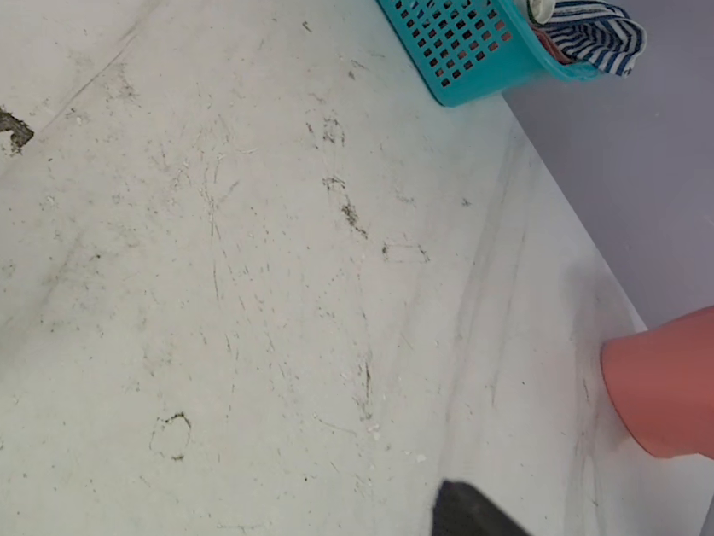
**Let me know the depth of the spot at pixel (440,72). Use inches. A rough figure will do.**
The spot at pixel (440,72) sits about 23 in away.

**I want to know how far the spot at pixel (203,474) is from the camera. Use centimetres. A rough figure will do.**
28 cm, roughly.

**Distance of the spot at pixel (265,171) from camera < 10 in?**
no

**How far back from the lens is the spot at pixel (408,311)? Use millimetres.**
Estimated at 444 mm.

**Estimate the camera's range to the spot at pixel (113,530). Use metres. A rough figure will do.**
Depth: 0.24 m.

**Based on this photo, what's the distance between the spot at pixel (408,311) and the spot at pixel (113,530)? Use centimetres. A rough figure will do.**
About 26 cm apart.

